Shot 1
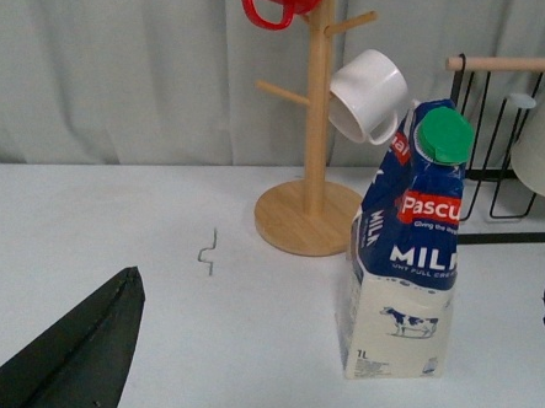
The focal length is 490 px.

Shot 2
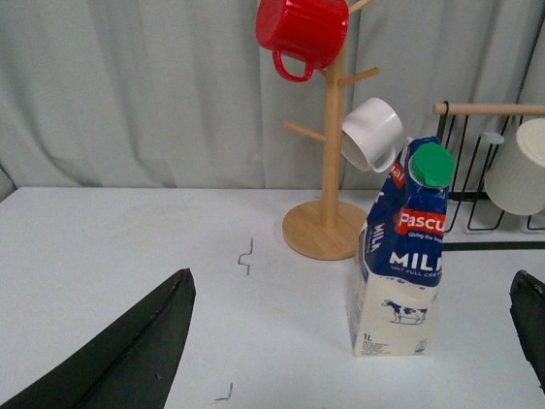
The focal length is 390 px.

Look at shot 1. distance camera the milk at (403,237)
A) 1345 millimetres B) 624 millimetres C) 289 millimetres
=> C
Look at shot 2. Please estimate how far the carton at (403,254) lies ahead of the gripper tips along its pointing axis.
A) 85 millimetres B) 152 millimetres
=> B
